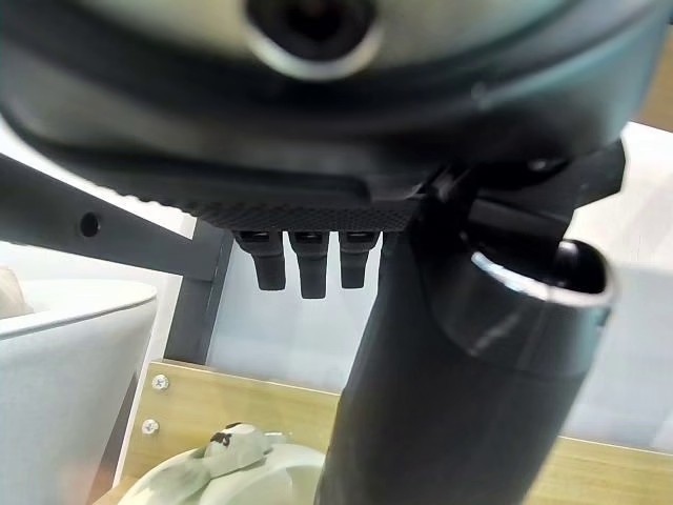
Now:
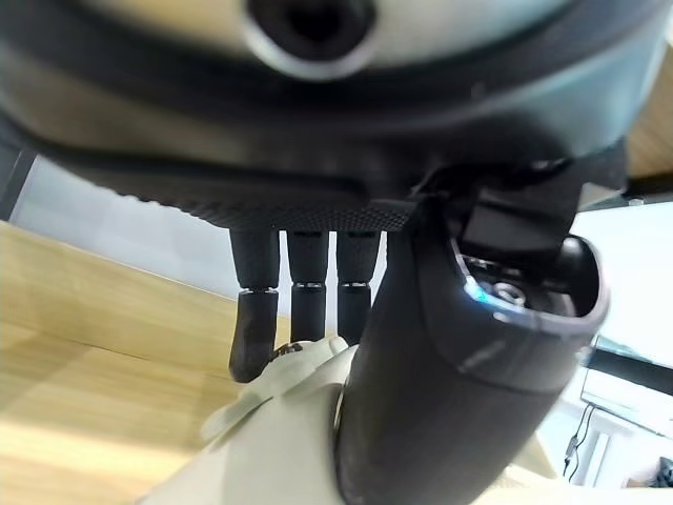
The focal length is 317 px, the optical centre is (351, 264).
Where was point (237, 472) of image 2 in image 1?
out of view
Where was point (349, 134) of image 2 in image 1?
on the gripper
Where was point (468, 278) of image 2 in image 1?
moved
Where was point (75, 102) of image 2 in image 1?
on the gripper
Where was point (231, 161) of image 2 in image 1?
on the gripper
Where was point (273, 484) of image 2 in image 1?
out of view
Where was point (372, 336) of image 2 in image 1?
on the gripper
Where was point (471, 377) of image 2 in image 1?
on the gripper
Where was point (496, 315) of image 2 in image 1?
moved
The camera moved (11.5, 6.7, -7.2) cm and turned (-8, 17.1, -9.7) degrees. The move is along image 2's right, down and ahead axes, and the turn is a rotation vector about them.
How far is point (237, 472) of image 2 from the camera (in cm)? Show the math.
In image 1: out of view, so can't triangulate
Depth by eye ≈ 7.6 cm
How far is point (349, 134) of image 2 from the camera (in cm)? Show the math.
In image 1: it moves with the camera, so can't triangulate
Depth by eye ≈ 4.9 cm
